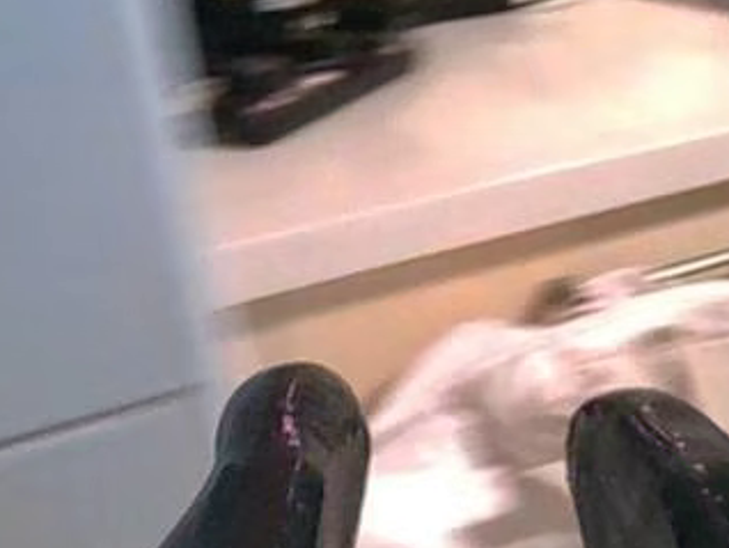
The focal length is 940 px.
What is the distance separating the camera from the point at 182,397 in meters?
0.257

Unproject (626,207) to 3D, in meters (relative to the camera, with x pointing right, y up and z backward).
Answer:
(0.165, 0.041, -0.587)

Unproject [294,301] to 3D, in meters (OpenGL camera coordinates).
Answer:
(-0.038, -0.016, -0.506)

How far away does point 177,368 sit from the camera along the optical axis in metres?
0.252

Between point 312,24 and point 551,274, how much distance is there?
0.347 m

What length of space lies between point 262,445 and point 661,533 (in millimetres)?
35

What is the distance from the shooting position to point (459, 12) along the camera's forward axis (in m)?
0.907

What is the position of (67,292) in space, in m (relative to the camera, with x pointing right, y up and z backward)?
(-0.073, -0.005, -0.231)

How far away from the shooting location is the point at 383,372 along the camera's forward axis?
1.840 feet

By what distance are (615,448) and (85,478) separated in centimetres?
19.8

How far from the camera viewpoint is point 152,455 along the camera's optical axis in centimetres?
26.0

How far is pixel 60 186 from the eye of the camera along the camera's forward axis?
0.221m

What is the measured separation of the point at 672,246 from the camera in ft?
2.010

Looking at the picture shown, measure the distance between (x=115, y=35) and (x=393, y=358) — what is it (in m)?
0.367

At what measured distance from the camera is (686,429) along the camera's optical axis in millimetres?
85

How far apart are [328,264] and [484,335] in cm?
9.4

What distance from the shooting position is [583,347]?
0.444m

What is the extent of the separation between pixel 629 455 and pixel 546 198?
1.537ft
